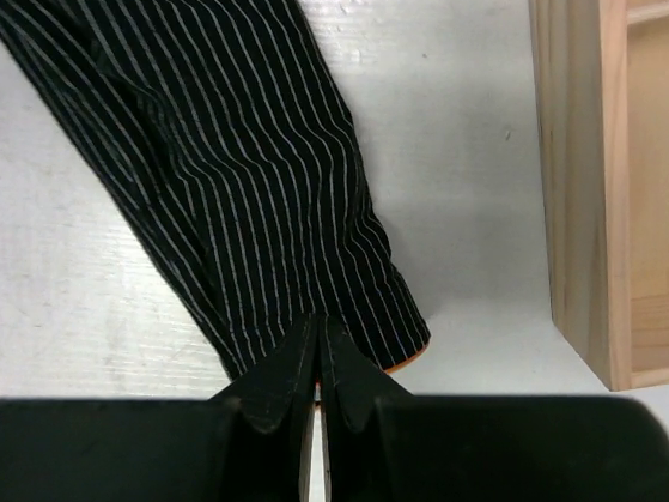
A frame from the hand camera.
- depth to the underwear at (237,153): 6.9 inches
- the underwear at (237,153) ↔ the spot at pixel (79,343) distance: 4.8 inches
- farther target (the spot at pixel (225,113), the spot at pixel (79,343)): the spot at pixel (79,343)
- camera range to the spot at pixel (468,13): 6.6 inches
